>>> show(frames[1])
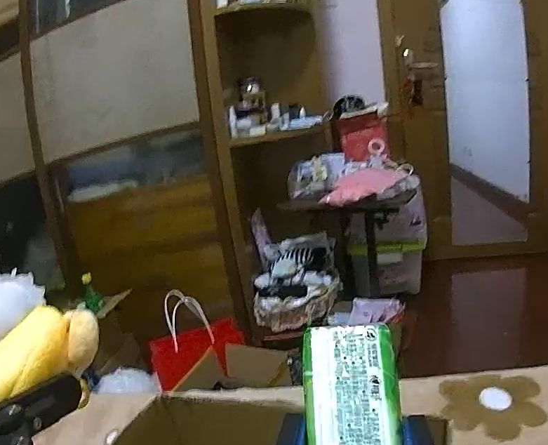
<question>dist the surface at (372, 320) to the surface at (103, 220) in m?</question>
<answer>1.0 m.</answer>
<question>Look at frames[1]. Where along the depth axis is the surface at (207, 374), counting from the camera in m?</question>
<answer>0.9 m.</answer>
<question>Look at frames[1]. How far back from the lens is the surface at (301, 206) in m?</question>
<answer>1.3 m.</answer>
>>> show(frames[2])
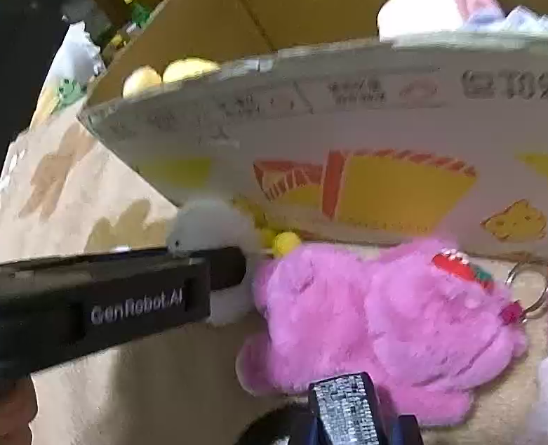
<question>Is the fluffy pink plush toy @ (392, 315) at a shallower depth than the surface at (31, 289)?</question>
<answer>No.</answer>
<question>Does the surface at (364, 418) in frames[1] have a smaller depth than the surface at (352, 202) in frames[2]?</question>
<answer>Yes.</answer>
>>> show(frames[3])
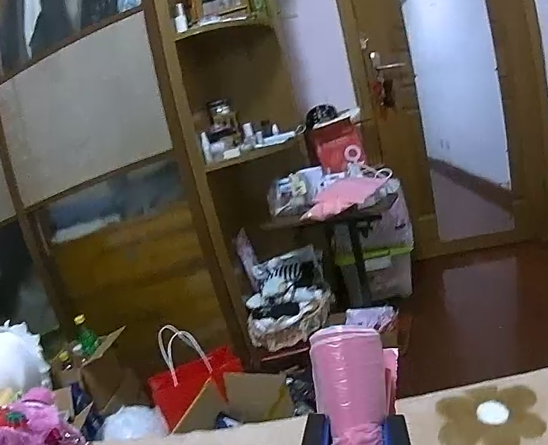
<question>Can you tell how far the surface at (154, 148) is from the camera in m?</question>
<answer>1.3 m.</answer>
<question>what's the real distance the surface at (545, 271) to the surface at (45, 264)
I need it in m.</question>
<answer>2.0 m.</answer>
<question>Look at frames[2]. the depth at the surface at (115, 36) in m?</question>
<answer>1.2 m.</answer>
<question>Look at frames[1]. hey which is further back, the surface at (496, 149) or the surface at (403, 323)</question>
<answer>The surface at (496, 149).</answer>
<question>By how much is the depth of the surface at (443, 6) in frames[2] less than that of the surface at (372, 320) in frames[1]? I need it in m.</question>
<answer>1.1 m.</answer>
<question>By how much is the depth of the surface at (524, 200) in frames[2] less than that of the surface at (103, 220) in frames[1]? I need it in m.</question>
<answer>1.4 m.</answer>
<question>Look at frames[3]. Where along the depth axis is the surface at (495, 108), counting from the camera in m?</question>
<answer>1.8 m.</answer>
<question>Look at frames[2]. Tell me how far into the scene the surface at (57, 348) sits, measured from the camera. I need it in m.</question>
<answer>0.1 m.</answer>
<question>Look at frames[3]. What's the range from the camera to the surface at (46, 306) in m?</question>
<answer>1.6 m.</answer>
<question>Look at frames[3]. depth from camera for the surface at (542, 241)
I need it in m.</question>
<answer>1.9 m.</answer>
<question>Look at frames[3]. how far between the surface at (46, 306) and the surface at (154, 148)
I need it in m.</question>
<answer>0.9 m.</answer>
